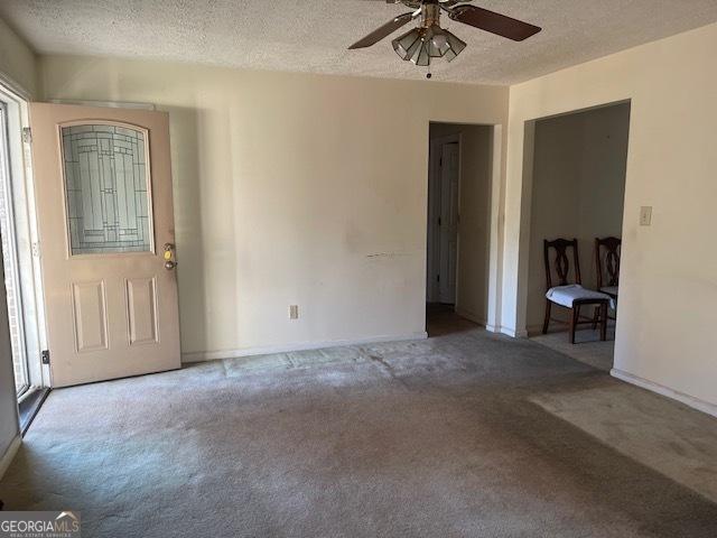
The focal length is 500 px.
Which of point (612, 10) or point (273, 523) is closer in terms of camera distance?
point (273, 523)

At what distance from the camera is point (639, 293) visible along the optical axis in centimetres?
357

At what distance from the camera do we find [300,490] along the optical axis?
233 cm

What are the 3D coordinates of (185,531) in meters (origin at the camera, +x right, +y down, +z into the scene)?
(-0.71, 1.07, 2.04)

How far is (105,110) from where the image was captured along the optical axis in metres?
3.50

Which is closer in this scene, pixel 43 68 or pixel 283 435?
pixel 283 435

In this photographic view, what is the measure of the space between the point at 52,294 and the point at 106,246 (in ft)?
1.60

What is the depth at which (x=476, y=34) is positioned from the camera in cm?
316

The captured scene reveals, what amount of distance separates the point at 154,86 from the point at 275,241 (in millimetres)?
1493

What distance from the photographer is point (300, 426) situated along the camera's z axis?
9.75 ft

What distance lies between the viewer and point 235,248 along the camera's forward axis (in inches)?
162

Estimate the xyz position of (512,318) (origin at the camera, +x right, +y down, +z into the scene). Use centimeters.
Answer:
(151, 49, 488)

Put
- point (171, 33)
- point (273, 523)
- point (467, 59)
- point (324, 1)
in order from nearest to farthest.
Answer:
point (273, 523) → point (324, 1) → point (171, 33) → point (467, 59)

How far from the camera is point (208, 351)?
13.7 feet

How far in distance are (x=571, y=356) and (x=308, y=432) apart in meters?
2.53

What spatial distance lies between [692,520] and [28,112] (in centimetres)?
434

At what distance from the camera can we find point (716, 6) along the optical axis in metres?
2.72

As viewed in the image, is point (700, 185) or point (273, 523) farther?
point (700, 185)

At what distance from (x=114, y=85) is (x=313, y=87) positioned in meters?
1.51

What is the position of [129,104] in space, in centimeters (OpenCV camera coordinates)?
(-171, -123, 373)

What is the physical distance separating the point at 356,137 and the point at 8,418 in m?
3.18

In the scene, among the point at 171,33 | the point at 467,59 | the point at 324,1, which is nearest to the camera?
the point at 324,1

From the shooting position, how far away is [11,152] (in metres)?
3.36
